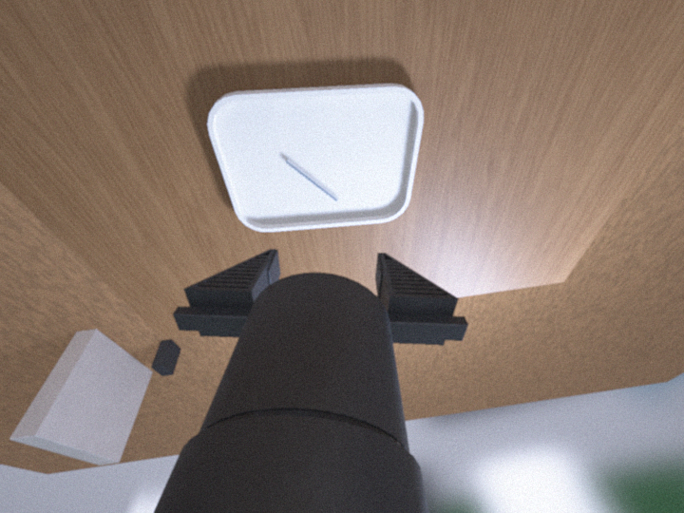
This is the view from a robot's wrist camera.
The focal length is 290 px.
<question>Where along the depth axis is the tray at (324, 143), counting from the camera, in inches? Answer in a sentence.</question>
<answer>It's about 11.5 inches away.</answer>
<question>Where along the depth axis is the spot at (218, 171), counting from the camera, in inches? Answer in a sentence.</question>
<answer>It's about 11.9 inches away.</answer>
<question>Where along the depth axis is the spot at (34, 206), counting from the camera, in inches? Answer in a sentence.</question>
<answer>It's about 12.1 inches away.</answer>
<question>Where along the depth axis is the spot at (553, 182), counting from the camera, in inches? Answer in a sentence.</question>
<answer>It's about 14.2 inches away.</answer>
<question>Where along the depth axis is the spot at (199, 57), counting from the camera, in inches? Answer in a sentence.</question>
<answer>It's about 9.2 inches away.</answer>
